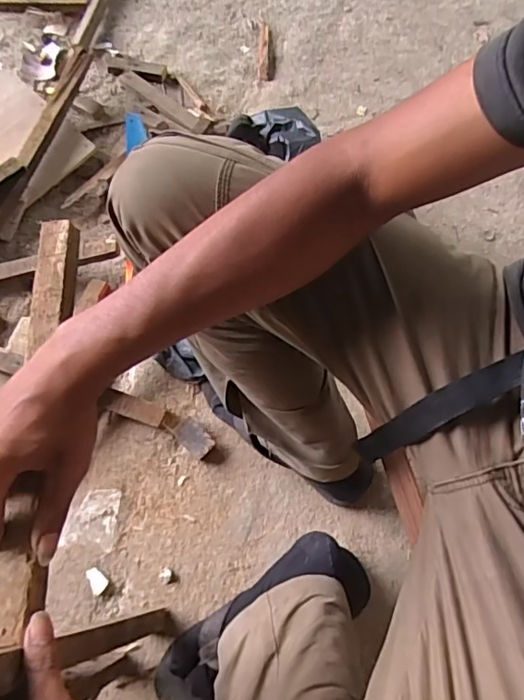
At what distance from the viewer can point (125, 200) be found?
0.413m

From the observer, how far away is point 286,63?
3.333 ft

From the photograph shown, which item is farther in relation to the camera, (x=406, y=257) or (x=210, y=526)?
(x=210, y=526)

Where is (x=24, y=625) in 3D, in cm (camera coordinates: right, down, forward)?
(-15.3, 17.7, 36.5)

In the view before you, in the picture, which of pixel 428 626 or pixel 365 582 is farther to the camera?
pixel 365 582

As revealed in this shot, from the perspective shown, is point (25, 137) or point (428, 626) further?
point (25, 137)

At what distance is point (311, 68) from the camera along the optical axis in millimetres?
1022

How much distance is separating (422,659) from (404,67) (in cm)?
104.2

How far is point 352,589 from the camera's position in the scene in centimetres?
67.4

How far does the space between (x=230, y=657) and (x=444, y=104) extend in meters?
0.540

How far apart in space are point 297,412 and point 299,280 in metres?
0.222

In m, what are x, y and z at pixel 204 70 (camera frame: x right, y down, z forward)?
(-0.120, -0.584, 1.033)

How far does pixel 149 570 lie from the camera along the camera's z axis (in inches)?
27.88

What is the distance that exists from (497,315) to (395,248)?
0.108m

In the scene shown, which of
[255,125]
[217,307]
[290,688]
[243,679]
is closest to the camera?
[217,307]

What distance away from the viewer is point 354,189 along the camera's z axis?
1.084 feet

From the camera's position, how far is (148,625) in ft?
1.982

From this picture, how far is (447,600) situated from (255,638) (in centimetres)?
24.2

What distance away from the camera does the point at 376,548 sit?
2.307 feet

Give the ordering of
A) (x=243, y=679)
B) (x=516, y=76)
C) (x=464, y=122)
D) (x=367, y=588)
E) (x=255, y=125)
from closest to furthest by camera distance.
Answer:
1. (x=516, y=76)
2. (x=464, y=122)
3. (x=243, y=679)
4. (x=367, y=588)
5. (x=255, y=125)

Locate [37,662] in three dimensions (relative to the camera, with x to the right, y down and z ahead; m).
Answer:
(-0.138, 0.191, 0.350)

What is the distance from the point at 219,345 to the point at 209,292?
5.87 inches

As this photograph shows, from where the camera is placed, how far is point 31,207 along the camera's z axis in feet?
3.023
